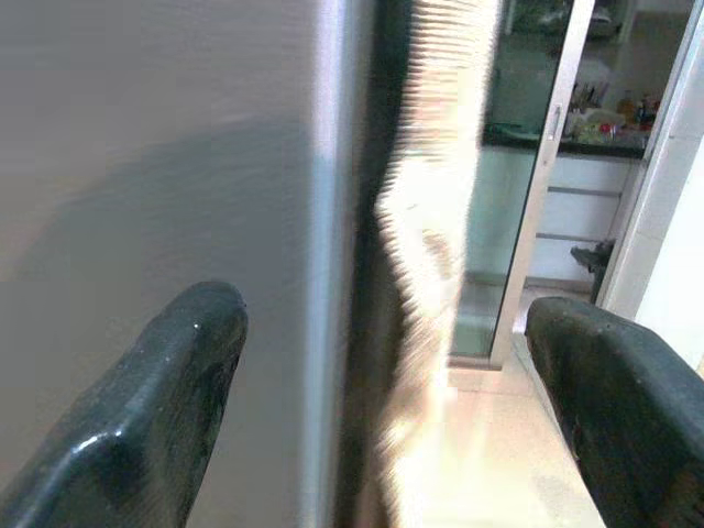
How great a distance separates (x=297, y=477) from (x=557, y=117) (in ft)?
4.015

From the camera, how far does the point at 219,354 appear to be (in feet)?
0.262

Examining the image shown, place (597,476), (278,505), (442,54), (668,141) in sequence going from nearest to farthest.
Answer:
(597,476), (442,54), (278,505), (668,141)

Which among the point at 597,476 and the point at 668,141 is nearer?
the point at 597,476

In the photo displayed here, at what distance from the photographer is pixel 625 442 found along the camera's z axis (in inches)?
2.59

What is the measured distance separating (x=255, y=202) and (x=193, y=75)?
0.032 metres

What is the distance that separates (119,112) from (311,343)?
0.077m

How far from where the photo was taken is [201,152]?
108mm

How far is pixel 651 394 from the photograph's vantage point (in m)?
0.061

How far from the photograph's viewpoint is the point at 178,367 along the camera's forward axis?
66mm

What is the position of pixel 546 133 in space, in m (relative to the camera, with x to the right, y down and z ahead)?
(0.502, -0.345, 1.169)

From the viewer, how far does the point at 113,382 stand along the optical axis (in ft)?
0.203

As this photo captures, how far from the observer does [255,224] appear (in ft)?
0.381

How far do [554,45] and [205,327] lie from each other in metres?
1.262

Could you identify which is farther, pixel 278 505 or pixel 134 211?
pixel 278 505

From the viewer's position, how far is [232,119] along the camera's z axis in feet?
0.344

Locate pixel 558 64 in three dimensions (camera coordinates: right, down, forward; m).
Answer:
(0.507, -0.501, 1.108)

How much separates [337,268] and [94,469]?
75mm

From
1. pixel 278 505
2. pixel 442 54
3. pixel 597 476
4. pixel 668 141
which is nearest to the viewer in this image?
pixel 597 476

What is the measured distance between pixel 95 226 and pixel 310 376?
73 mm

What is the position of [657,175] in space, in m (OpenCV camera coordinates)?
(0.791, -0.235, 1.163)

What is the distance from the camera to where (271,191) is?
0.369 feet

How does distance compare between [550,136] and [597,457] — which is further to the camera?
[550,136]
